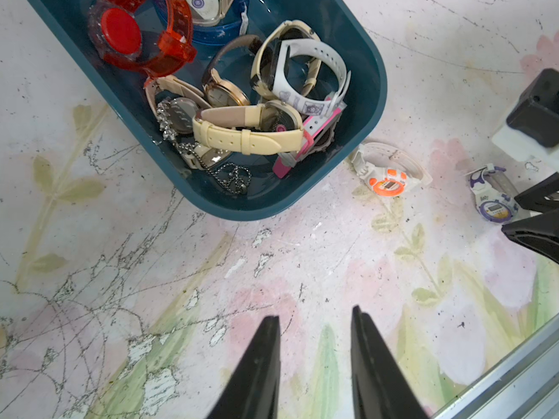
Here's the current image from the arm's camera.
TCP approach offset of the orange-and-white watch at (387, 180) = 0.145 m.
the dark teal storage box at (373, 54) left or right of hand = Right.
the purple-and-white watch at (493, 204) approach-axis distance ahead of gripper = 0.163 m.
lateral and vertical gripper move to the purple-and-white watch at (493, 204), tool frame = Right by 0.167 m, down by 0.060 m.
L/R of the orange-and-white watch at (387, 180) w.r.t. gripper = Right.
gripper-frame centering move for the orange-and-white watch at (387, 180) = Right by 0.059 m, down by 0.026 m.
